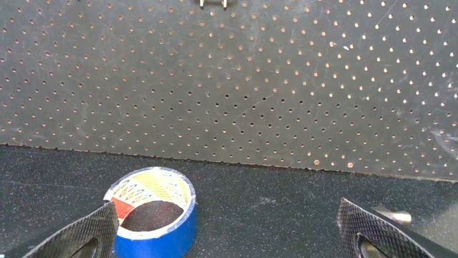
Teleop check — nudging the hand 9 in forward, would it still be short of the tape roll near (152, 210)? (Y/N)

N

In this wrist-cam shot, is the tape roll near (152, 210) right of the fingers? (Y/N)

N

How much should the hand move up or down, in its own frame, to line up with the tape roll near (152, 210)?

down 5.5 in

